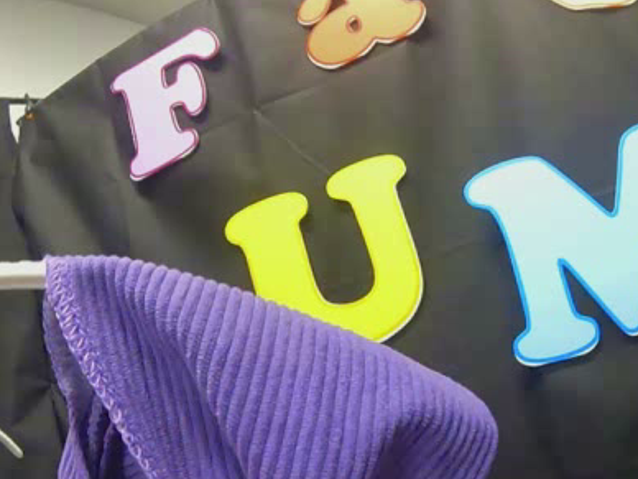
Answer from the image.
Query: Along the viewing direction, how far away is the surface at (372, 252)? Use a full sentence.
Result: The camera is separated from the surface at (372, 252) by 813mm.
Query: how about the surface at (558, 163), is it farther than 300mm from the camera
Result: yes
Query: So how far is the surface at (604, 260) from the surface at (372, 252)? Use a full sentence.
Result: The Euclidean distance from the surface at (604, 260) to the surface at (372, 252) measures 348mm.
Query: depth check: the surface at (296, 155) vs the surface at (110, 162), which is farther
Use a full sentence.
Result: Of the surface at (296, 155) and the surface at (110, 162), the one sitting further away is the surface at (110, 162).
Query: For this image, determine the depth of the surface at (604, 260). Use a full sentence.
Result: The camera sees the surface at (604, 260) at a depth of 625mm.
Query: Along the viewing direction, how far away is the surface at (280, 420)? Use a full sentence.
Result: Measured from the camera, the surface at (280, 420) is 106mm away.
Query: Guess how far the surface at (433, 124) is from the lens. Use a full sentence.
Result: The distance between the lens and the surface at (433, 124) is 813mm.
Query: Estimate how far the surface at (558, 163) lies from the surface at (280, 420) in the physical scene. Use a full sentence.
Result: From the surface at (280, 420) to the surface at (558, 163) it is 703mm.
